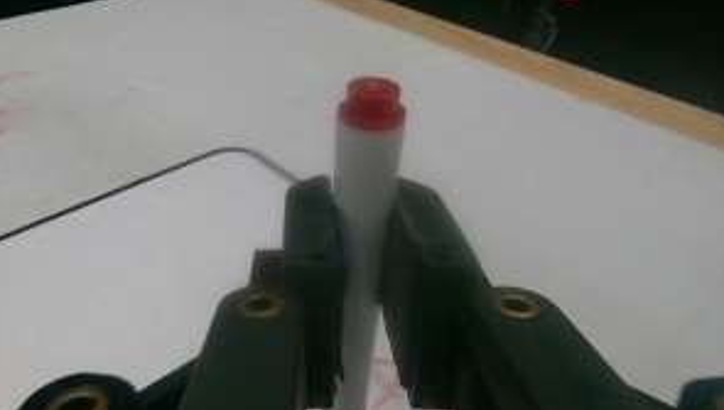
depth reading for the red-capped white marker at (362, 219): 9 cm.
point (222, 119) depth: 32 cm.
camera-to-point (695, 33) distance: 150 cm.
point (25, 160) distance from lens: 27 cm.
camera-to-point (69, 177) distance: 26 cm.
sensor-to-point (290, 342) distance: 6 cm.
